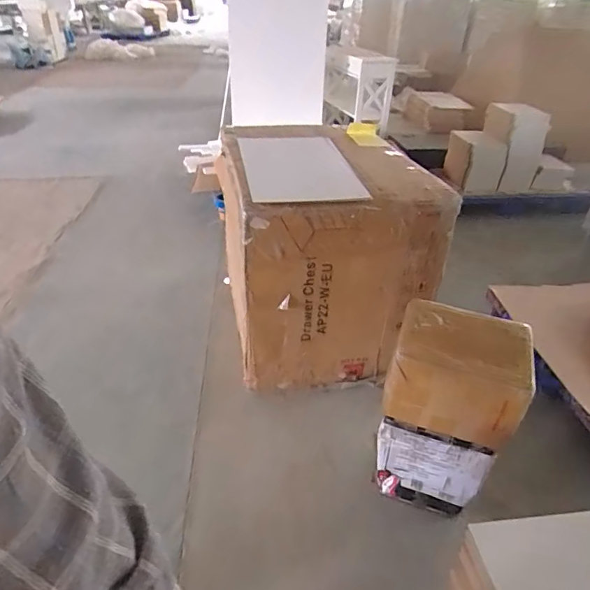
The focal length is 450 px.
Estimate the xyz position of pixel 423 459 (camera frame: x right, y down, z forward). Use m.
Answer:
(0.351, 0.448, 1.237)

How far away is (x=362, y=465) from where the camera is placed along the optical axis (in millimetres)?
1397

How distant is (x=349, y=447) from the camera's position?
144.7cm

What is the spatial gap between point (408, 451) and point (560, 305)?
3.416 feet

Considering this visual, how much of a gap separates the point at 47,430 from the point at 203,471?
1347mm

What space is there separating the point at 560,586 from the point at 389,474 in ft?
1.89

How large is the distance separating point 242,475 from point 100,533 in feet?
4.15

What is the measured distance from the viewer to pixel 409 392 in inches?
40.51

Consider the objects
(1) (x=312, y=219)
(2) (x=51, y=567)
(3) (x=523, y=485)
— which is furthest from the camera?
(3) (x=523, y=485)

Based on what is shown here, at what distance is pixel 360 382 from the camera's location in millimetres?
1662

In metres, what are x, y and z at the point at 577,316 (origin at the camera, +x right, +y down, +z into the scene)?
(1.120, 0.084, 1.800)

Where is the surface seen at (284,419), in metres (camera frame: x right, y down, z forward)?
(-0.037, 0.430, 1.568)

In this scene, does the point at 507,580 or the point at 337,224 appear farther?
the point at 337,224

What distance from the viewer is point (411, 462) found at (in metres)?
1.26

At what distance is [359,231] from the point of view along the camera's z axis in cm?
131.6

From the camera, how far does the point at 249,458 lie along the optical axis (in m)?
1.53

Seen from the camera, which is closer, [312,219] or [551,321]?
[312,219]

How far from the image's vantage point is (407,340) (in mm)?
1054

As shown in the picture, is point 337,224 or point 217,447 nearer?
point 337,224

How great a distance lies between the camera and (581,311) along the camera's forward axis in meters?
1.79

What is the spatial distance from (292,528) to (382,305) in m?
0.74

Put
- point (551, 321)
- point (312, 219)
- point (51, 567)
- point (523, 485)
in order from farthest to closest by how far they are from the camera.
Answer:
point (551, 321), point (523, 485), point (312, 219), point (51, 567)

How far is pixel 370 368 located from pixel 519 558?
0.88 m
